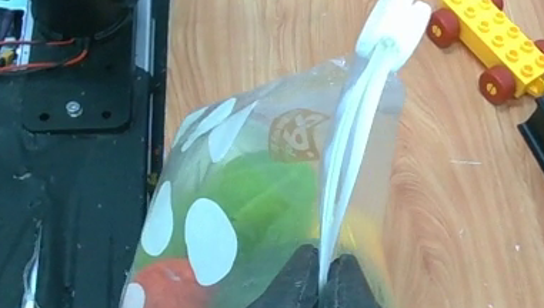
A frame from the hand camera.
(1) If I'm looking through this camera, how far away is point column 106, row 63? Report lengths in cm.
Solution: approximately 46 centimeters
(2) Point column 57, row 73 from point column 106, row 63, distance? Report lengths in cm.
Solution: approximately 3 centimeters
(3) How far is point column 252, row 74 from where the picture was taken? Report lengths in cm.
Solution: approximately 46 centimeters
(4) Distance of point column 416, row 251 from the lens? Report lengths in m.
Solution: approximately 0.40 meters
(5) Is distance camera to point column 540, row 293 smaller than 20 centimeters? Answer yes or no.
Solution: no
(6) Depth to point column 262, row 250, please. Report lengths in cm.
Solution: approximately 17 centimeters
